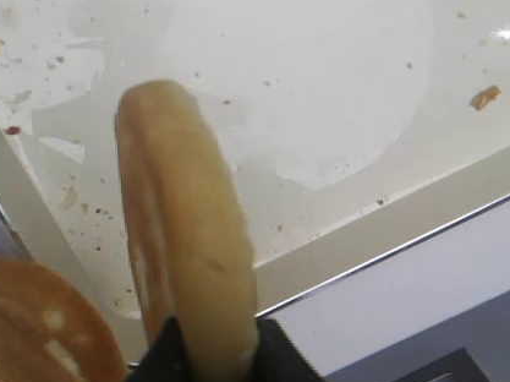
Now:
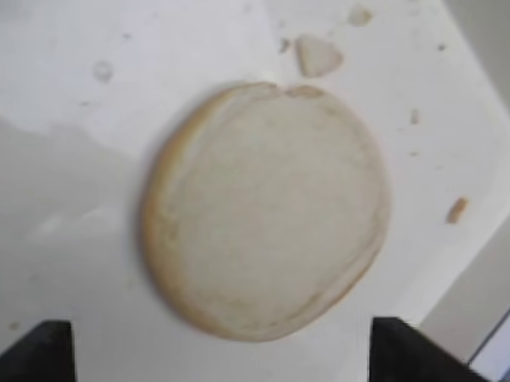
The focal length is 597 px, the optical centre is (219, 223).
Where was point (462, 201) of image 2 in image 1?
[495, 90]
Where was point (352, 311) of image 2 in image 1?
[345, 148]
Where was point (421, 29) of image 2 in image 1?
out of view
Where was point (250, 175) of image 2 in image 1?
out of view
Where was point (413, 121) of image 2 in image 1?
out of view
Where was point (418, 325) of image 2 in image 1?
[407, 199]
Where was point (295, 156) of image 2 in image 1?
out of view
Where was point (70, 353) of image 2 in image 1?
on the gripper
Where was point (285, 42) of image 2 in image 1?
out of view
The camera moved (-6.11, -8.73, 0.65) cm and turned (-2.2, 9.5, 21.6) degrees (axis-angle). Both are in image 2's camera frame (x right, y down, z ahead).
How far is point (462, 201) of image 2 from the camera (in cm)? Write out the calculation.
Match in image 1: (495, 90)
Lens distortion: small
Without the rotation = (495, 90) rotated by (2.2, -9.5, -21.6) degrees = (319, 3)
Parallax in y = 3 - 201 = -198 px
Pixels from centre = 3 - 223 = -220 px
Depth = (focal length * move down - pixels from centre * move ahead) / parallax = (597 * (-8.73) - (-220) * 0.65) / (-198) = (-5211.81 - (-143)) / (-198) = -5068.81 / (-198) = 25.6 cm
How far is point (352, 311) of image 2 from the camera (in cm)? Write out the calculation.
Match in image 1: (345, 148)
Lens distortion: small
Without the rotation = (345, 148) rotated by (2.2, -9.5, -21.6) degrees = (207, 104)
Parallax in y = 104 - 311 = -207 px
Pixels from centre = 104 - 223 = -119 px
Depth = (focal length * move down - pixels from centre * move ahead) / parallax = (597 * (-8.73) - (-119) * 0.65) / (-207) = (-5211.81 - (-77.35)) / (-207) = -5134.46 / (-207) = 24.8 cm
